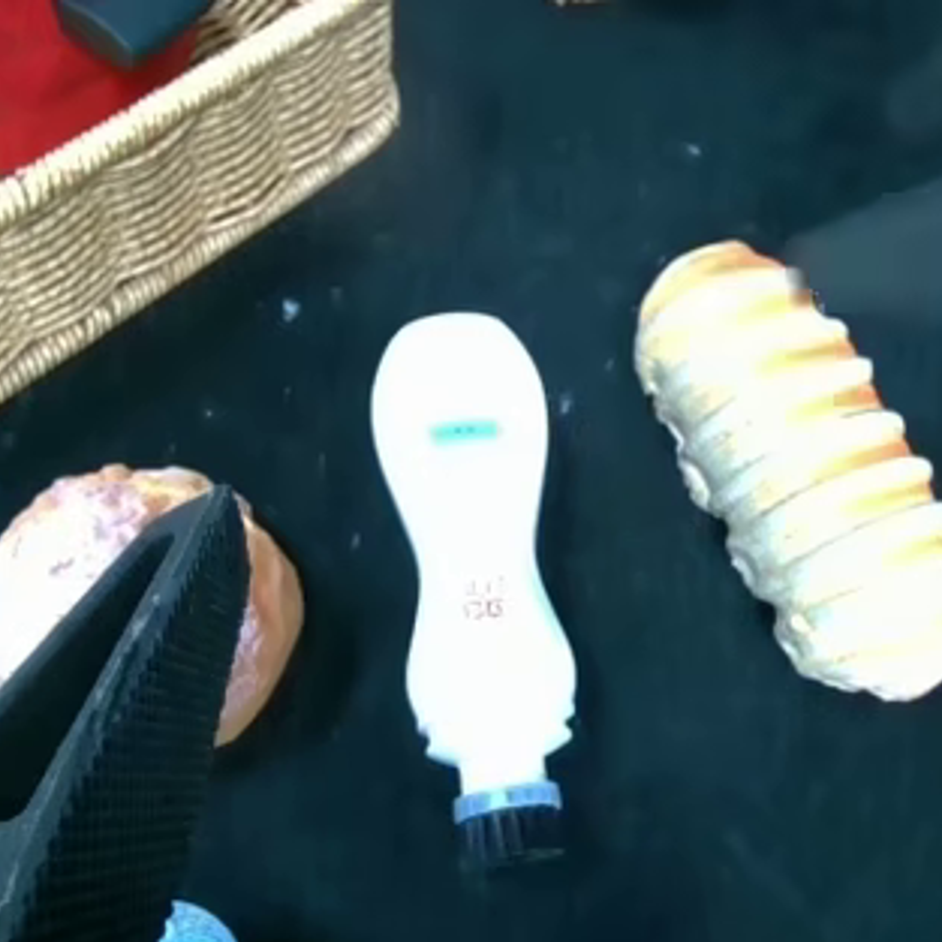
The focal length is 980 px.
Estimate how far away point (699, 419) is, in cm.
28.3
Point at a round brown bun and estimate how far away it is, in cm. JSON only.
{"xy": [85, 516], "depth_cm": 22.0}
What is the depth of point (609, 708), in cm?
27.1
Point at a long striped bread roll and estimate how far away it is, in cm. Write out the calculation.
Position in the image: (802, 467)
Edges: (681, 260), (933, 688)
Apparent span = √((933 − 681)² + (688 − 260)²) = 497 px
Real span ≈ 14.4 cm
Depth = focal length × real span ÷ apparent span = 980 × 14.4 ÷ 497 = 28.4 cm
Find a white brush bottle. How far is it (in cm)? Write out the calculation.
Position in the image: (461, 431)
Edges: (448, 313), (507, 861)
Apparent span = √((507 − 448)² + (861 − 313)²) = 551 px
Real span ≈ 14.8 cm
Depth = focal length × real span ÷ apparent span = 980 × 14.8 ÷ 551 = 26.3 cm
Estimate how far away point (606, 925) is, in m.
0.25
